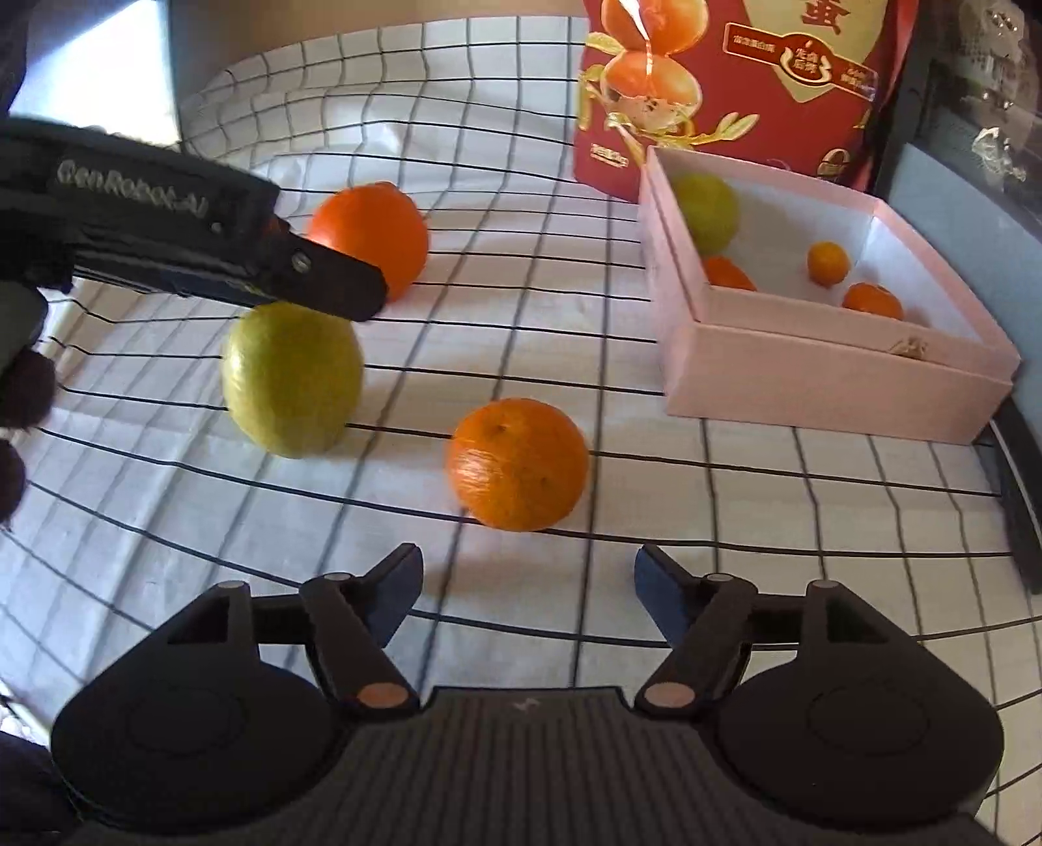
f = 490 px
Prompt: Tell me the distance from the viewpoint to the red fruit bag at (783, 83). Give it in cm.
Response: The depth of the red fruit bag at (783, 83) is 23.7 cm.

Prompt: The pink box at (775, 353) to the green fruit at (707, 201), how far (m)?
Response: The distance from the pink box at (775, 353) to the green fruit at (707, 201) is 0.147 m.

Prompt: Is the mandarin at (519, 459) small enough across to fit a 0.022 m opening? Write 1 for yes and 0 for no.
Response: 0

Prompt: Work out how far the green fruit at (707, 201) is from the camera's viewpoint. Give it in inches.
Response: The distance from the camera to the green fruit at (707, 201) is 10.5 in.

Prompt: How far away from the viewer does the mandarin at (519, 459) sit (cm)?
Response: The mandarin at (519, 459) sits 14.5 cm from the camera.

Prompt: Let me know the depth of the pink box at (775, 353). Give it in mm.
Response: From where the picture was taken, the pink box at (775, 353) is about 175 mm away.

